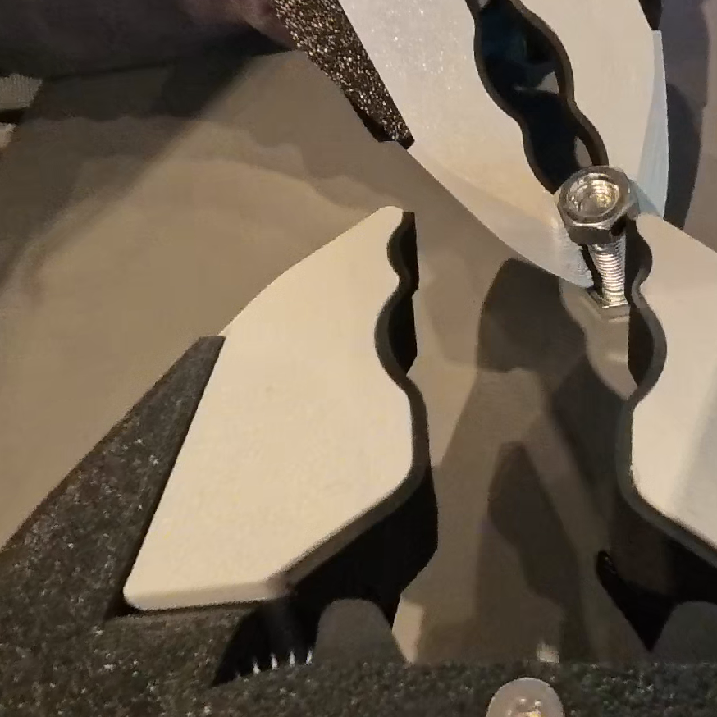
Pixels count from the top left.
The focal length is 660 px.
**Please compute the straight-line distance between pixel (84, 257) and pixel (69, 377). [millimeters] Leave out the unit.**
51

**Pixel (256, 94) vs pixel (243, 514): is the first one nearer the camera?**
No.

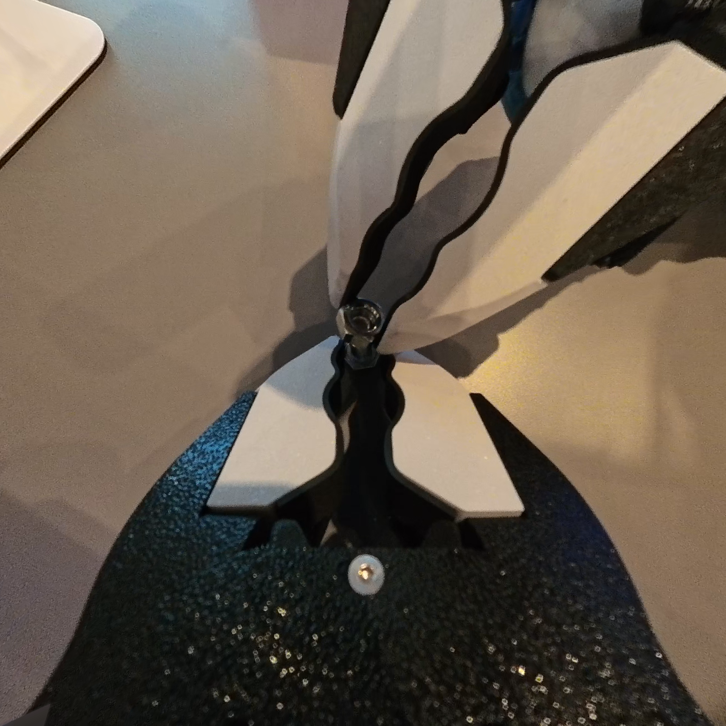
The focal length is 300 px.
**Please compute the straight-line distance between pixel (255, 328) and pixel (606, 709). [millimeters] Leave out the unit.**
157

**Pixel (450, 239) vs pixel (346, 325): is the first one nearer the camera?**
Yes.

